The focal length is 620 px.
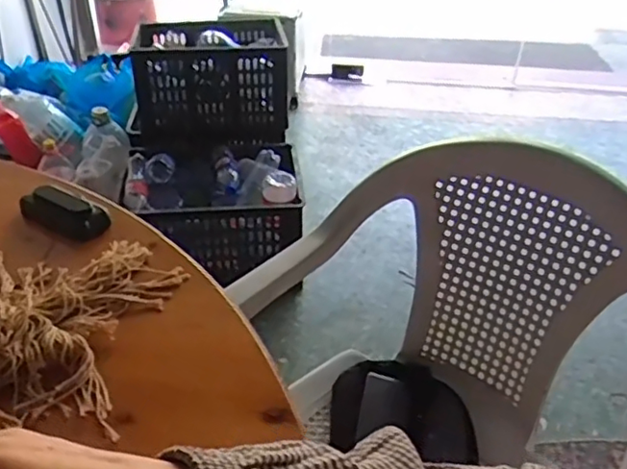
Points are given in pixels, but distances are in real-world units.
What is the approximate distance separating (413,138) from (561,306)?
5.683 ft

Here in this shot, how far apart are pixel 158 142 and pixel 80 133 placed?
396 mm

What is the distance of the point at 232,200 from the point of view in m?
1.62

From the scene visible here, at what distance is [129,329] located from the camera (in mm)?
557

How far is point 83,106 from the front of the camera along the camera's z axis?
6.893 ft

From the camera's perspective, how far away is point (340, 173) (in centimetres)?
222.8

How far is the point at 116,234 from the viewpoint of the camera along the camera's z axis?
2.239 ft

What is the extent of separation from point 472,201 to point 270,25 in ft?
3.79

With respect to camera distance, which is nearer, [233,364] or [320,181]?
[233,364]

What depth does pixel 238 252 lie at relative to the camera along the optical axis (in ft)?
5.52

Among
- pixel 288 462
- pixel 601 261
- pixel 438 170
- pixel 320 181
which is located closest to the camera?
pixel 288 462

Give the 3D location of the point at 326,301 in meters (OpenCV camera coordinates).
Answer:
(0.036, 0.186, 1.727)

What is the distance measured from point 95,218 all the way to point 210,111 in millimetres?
1149

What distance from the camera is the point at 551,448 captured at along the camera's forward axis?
53.27 inches

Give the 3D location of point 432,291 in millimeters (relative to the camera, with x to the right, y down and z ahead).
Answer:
(186, 90, 969)

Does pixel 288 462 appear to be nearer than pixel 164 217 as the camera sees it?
Yes

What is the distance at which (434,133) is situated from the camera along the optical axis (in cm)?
258.9

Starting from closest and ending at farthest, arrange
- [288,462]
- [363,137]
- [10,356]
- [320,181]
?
[288,462] < [10,356] < [320,181] < [363,137]

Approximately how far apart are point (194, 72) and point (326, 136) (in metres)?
0.84

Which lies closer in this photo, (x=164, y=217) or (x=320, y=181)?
(x=164, y=217)

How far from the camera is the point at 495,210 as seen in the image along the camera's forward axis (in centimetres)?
89.2

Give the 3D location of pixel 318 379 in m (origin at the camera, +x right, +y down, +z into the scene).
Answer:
(0.009, 0.233, 0.996)

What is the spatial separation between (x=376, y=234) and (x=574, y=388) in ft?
2.43
